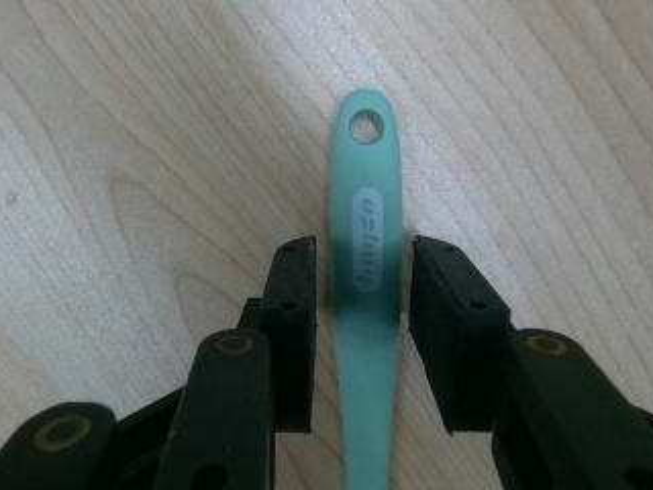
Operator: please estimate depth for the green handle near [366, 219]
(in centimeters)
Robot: approx. 9.0 cm
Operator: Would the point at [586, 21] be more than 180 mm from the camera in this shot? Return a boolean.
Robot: false
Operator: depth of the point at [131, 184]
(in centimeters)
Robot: approx. 11.1 cm
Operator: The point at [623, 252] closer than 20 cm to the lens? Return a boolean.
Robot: true
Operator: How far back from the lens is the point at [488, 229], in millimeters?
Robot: approx. 113 mm
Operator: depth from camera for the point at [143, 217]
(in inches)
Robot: approx. 4.4 in
